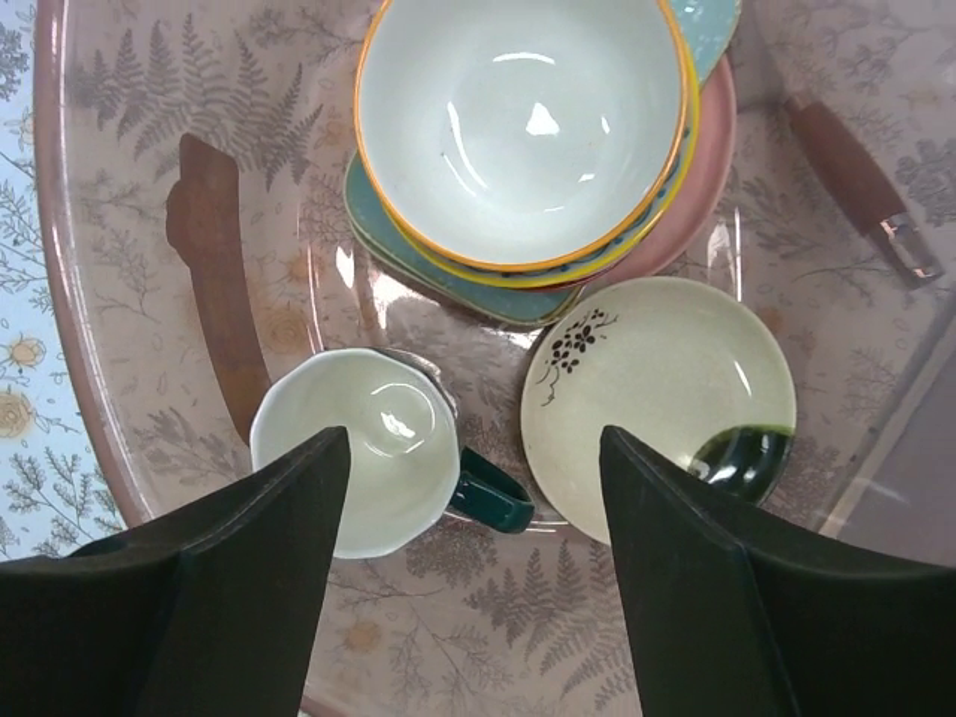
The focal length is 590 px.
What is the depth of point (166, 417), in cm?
21.0
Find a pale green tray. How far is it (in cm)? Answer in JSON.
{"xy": [519, 303], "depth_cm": 30.1}
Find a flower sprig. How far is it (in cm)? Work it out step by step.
Position in the image: (571, 347)
Edges: (543, 381), (603, 311)
Size in the image = sqrt((603 - 543)^2 + (381 - 311)^2) = 92 px
Actual size ≈ 5.1 cm
Depth = focal length * actual size / size in the image = 590 * 5.1 / 92 = 32.7 cm
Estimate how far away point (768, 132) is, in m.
0.35
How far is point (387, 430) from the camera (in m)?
0.24
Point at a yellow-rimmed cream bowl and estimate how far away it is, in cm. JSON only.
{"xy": [523, 120], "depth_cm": 20.8}
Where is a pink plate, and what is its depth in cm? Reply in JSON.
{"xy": [714, 142], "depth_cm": 33.3}
